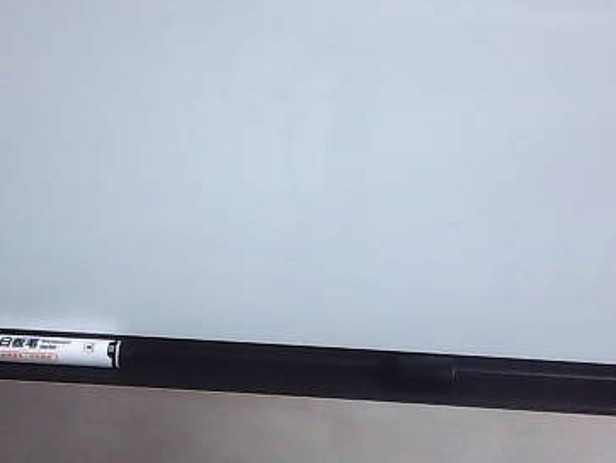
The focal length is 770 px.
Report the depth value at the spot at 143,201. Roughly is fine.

16 in

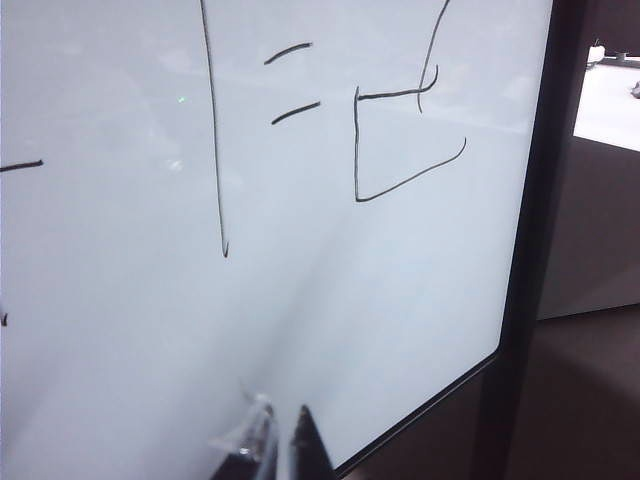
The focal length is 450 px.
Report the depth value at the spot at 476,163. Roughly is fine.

13 in

